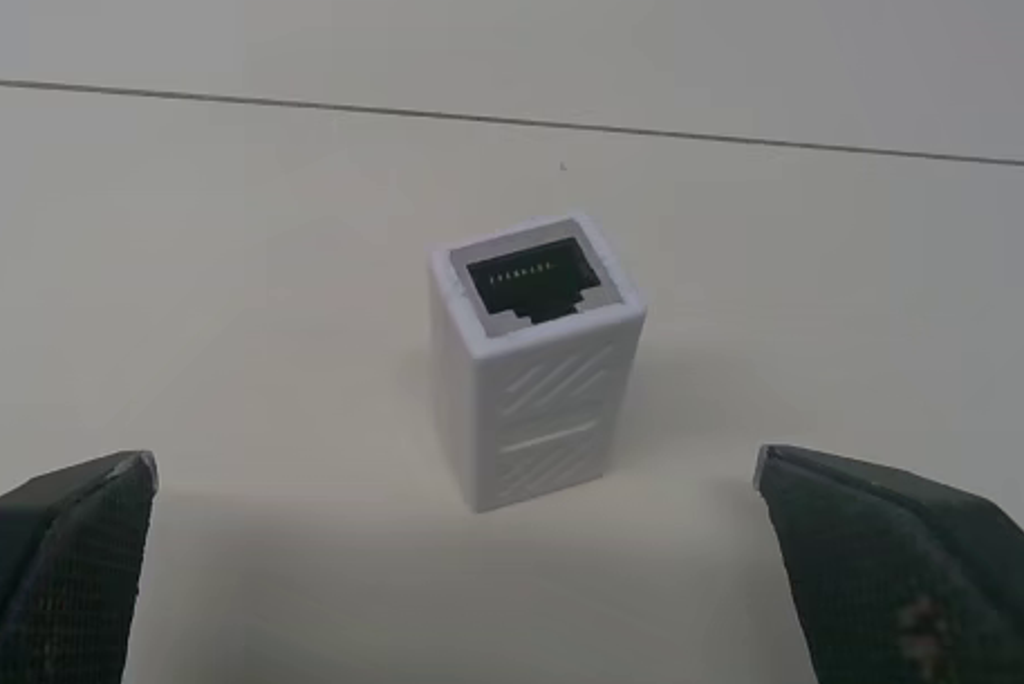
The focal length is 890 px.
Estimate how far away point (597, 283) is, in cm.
9.3
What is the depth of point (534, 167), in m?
0.147
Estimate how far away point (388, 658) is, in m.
0.100
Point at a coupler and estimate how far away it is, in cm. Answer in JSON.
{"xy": [543, 368], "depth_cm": 9.2}
